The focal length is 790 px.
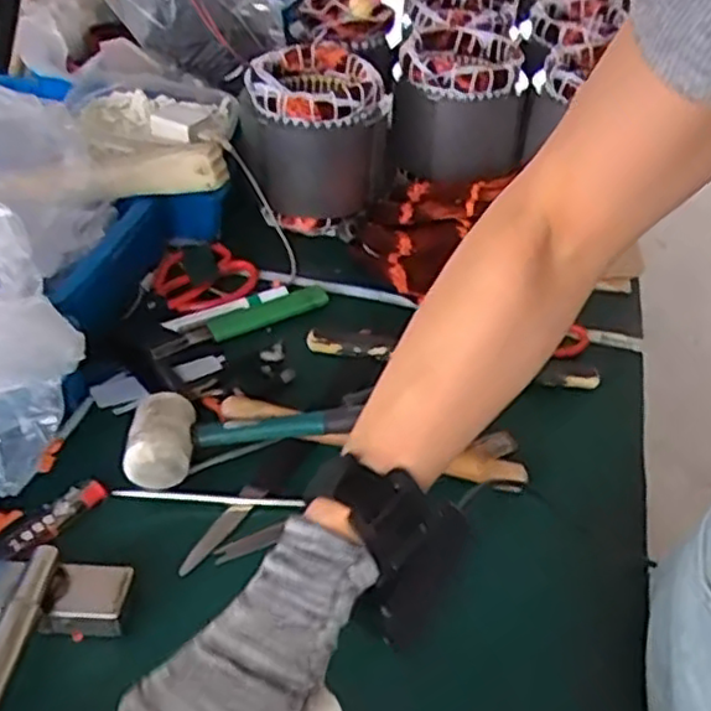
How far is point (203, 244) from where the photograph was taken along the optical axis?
0.84 m

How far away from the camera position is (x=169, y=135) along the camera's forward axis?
0.78 m

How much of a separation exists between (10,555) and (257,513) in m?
0.17

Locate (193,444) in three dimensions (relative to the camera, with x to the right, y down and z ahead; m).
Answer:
(-0.123, 0.067, 0.613)

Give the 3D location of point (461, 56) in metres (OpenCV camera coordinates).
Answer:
(0.125, -0.353, 0.913)

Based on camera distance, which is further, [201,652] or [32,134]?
[32,134]

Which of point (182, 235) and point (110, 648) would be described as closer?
point (110, 648)

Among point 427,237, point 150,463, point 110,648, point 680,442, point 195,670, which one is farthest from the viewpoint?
point 680,442

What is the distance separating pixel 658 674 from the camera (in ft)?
1.53

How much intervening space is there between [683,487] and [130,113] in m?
1.28

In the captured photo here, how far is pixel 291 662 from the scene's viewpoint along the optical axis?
1.051 feet

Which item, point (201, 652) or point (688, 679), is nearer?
point (201, 652)

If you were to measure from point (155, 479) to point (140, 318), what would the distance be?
200 mm

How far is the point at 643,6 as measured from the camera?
0.967 ft

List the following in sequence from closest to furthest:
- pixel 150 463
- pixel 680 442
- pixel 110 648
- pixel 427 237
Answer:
pixel 110 648, pixel 150 463, pixel 427 237, pixel 680 442

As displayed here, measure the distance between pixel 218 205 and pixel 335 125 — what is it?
14.1 cm

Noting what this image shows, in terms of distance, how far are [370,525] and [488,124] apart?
65.1 cm

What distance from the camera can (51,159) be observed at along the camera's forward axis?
717mm

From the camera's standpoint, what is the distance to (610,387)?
701mm

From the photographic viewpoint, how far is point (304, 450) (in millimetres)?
638

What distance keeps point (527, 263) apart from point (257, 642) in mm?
202

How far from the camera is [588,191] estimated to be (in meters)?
0.34

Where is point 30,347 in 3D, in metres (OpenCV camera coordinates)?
(-0.207, -0.005, 0.519)
